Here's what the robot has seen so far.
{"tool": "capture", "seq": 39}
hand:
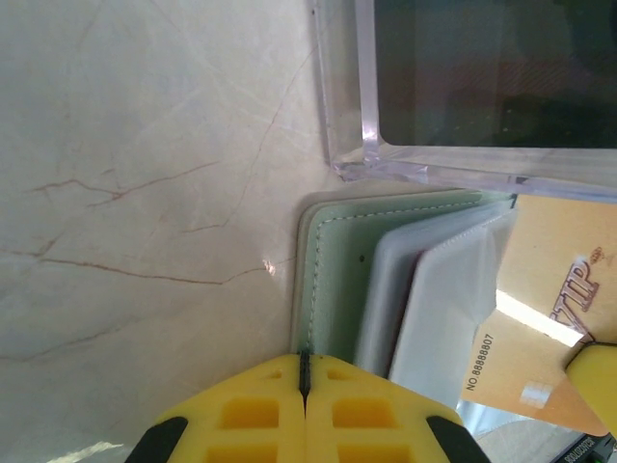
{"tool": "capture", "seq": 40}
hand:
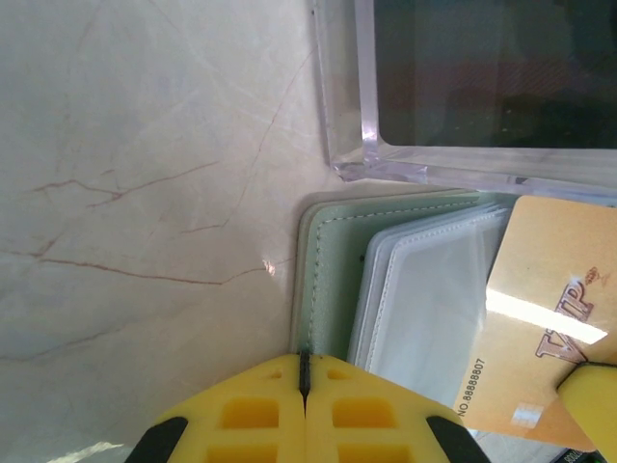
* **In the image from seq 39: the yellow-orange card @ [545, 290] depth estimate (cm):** 11.9
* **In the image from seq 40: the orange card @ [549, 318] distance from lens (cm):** 11.3
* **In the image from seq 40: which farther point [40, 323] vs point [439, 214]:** point [439, 214]
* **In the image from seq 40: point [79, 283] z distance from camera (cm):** 6.0
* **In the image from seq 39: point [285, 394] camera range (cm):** 6.9
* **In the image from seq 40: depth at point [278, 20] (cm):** 6.3
